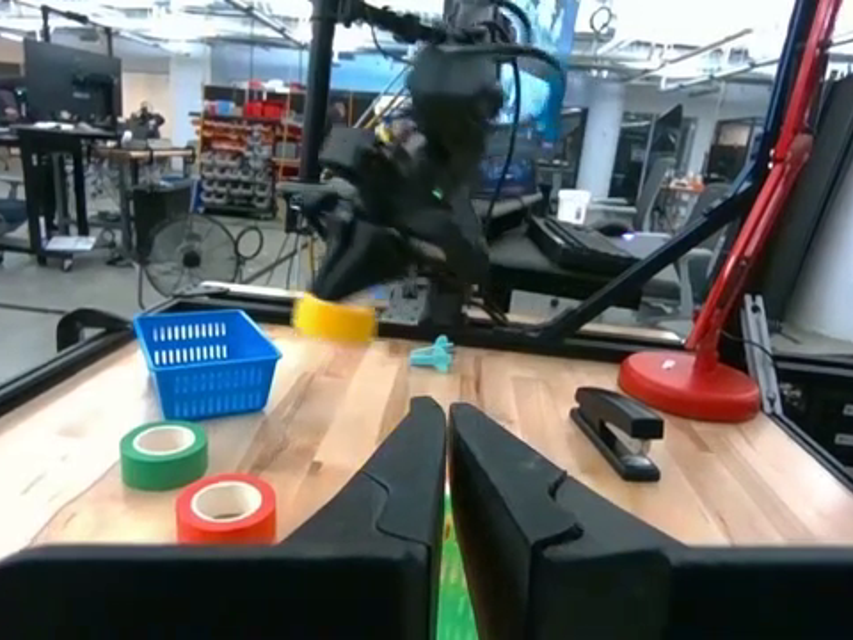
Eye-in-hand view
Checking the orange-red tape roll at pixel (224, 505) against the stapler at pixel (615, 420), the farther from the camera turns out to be the stapler.
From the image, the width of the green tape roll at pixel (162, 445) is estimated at 5.7 centimetres.
